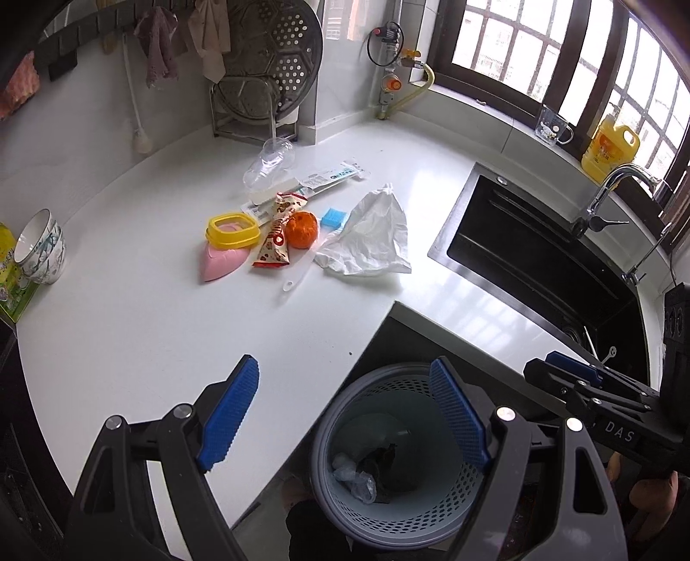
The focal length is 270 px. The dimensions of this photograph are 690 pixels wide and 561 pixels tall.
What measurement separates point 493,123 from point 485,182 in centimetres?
19.1

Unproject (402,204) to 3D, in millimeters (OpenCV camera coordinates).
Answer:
(97, -142, 424)

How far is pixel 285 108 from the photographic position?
0.413 m

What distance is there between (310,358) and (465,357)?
19.9cm

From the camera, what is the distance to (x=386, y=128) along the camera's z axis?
2.065 feet

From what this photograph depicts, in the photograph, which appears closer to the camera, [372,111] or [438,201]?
[438,201]

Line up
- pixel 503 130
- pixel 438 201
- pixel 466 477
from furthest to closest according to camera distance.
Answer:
pixel 503 130, pixel 438 201, pixel 466 477

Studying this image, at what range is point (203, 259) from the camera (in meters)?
0.318

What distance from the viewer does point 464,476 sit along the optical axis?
31.2cm

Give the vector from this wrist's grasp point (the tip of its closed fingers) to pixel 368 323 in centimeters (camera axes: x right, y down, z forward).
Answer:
(2.6, 0.4, 16.2)

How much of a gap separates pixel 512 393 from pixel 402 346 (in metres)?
0.192

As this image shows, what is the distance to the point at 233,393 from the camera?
0.289 feet

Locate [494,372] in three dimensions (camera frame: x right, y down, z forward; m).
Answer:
(0.197, 0.109, 0.295)

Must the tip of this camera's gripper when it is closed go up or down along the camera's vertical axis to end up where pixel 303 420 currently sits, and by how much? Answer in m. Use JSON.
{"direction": "down", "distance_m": 0.089}

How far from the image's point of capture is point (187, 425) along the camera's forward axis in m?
0.065

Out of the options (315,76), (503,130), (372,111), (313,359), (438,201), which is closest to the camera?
(313,359)

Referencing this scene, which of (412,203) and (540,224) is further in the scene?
(540,224)

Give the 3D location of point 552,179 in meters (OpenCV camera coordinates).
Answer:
(0.582, -0.307, 0.524)

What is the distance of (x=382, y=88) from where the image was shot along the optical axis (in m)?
0.560

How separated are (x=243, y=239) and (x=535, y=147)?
0.744 meters

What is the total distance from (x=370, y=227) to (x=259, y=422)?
27.2 cm

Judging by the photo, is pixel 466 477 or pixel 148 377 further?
pixel 466 477

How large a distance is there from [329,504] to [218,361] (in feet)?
0.676

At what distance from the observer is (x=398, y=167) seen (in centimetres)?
50.1

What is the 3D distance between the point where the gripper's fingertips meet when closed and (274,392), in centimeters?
14.3

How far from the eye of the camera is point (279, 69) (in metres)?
0.357

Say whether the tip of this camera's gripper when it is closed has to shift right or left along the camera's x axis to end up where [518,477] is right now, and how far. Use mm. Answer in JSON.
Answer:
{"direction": "right", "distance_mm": 46}
